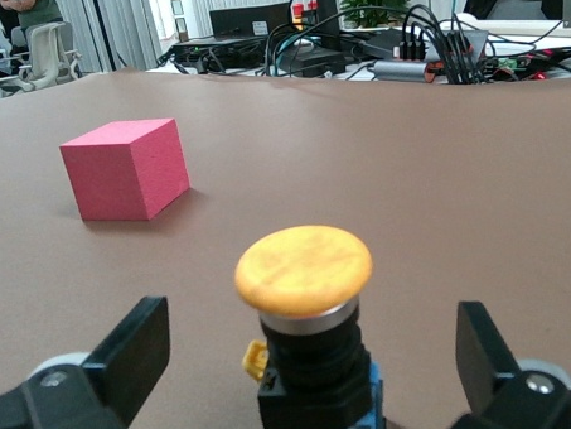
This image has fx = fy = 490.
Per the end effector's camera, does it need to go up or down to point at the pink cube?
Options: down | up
up

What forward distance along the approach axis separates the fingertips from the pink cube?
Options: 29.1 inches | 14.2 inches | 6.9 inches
6.9 inches

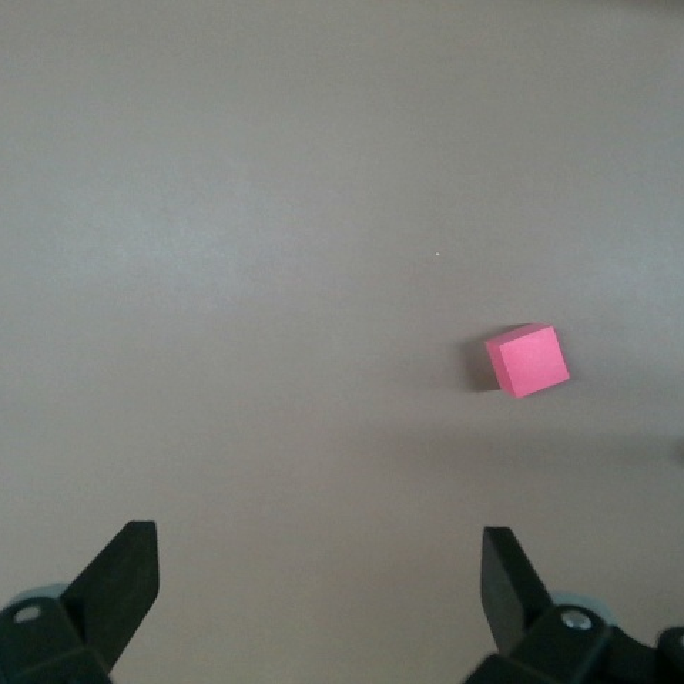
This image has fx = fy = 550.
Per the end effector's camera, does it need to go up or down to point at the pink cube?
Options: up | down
up

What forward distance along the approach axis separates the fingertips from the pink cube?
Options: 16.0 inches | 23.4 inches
16.0 inches

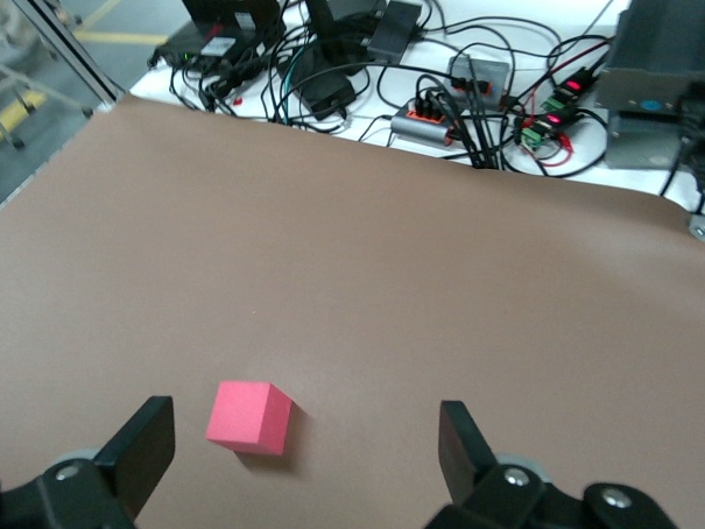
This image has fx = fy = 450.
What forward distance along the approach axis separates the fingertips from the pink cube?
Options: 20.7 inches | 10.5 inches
10.5 inches

